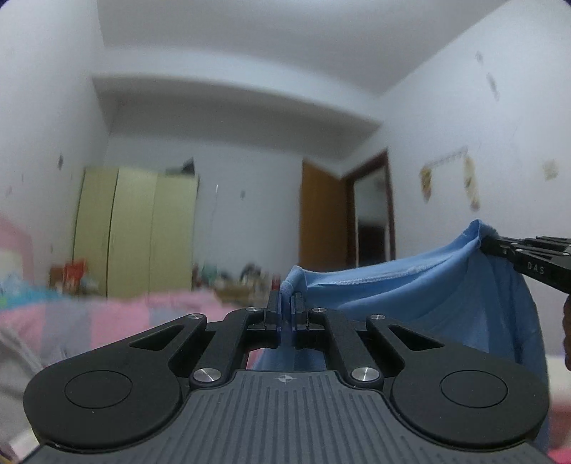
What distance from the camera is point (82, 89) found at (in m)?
1.38

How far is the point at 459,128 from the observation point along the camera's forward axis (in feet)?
4.86

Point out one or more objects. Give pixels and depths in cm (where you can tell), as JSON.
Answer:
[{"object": "yellow-green wardrobe", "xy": [136, 232], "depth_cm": 182.0}, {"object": "blue garment", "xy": [422, 296]}, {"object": "pink bed", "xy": [117, 314]}, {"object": "brown door", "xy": [321, 213], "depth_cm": 257.3}]

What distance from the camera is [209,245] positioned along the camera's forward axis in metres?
2.41

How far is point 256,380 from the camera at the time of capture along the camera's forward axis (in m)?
0.06

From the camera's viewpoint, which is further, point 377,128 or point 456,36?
point 377,128

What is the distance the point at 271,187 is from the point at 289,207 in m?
0.28

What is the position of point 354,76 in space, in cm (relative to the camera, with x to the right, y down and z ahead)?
(62.0, -147.0, 210.3)

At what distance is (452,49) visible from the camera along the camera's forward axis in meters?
1.40

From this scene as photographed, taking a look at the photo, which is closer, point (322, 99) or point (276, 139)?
point (322, 99)

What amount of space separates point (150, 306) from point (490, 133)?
1936 mm

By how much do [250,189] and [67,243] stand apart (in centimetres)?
177.6

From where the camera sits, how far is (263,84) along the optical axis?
6.384 ft

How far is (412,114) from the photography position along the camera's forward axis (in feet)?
6.32

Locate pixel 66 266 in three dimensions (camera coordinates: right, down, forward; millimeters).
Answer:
(-1577, 219, 1420)

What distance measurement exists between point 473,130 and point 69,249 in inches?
119.33

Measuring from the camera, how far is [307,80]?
209.1 cm

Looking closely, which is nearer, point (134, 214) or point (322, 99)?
point (134, 214)
